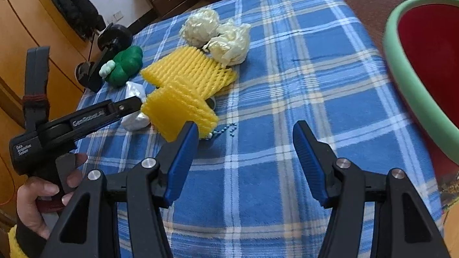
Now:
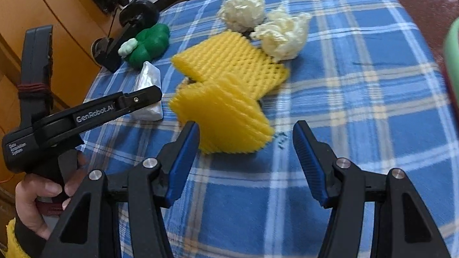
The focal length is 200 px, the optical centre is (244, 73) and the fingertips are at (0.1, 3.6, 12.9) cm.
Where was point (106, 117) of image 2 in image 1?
[97, 121]
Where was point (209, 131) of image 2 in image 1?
[172, 126]
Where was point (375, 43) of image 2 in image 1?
[314, 40]
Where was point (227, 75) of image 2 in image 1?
[177, 78]
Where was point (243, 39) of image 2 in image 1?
[197, 51]
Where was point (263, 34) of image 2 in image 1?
[212, 46]
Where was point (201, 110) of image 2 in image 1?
[163, 109]
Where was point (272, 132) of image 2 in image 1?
[223, 123]
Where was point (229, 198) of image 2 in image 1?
[194, 181]
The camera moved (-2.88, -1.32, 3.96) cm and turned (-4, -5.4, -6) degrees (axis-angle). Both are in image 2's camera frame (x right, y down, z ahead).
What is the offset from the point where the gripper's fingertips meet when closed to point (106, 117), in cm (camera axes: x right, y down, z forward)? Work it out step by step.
In image 1: (97, 121)
Lens distortion: significant, but it mostly cancels in the depth
With the camera's turn undone = (97, 121) rotated by (4, 5.4, 6) degrees = (123, 91)
Parallax in y = 91 - 117 = -26 px
Pixels from centre = 91 - 73 = 18 px
Depth = (focal length * move down - pixels from centre * move ahead) / parallax = (200 * (-1.32) - 18 * 3.96) / (-26) = (-264 - 71.28) / (-26) = -335.28 / (-26) = 12.9 cm
Right of the camera ≈ -11.1 cm
Down from the camera ≈ 3.5 cm
From the fingertips = (right, down, depth) - fingertips = (-11.1, 3.5, 12.9) - (0.1, 3.6, 12.9) = (-11.2, -0.1, 0.0) cm
Is that point where the fingertips would close? no
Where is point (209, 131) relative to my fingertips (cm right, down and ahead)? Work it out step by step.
In image 1: (172, 126)
Lens distortion: small
With the camera's turn undone = (172, 126) rotated by (4, 5.4, 6) degrees = (189, 104)
Parallax in y = 104 - 131 = -27 px
Pixels from centre = 104 - 73 = 31 px
Depth = (focal length * move down - pixels from centre * move ahead) / parallax = (200 * (-1.32) - 31 * 3.96) / (-27) = (-264 - 122.76) / (-27) = -386.76 / (-27) = 14.3 cm
Right of the camera ≈ -2.6 cm
Down from the camera ≈ 4.3 cm
From the fingertips = (right, down, depth) - fingertips = (-2.6, 4.3, 14.3) - (0.1, 3.6, 12.9) = (-2.7, 0.7, 1.4) cm
Is that point where the fingertips would close? maybe
